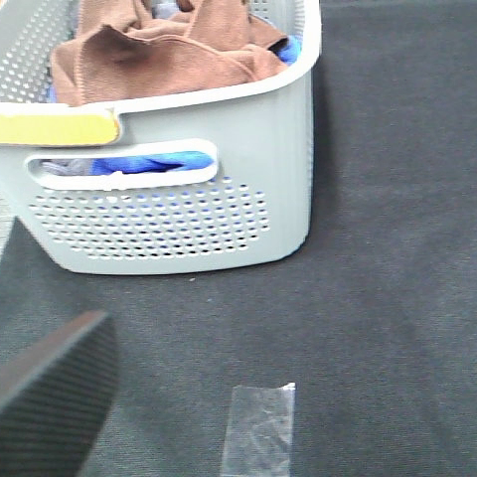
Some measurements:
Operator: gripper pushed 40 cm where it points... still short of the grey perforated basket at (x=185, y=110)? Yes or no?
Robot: No.
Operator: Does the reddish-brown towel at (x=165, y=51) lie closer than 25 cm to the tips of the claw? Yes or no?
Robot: No.
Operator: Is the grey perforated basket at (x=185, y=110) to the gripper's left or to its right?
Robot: Left.
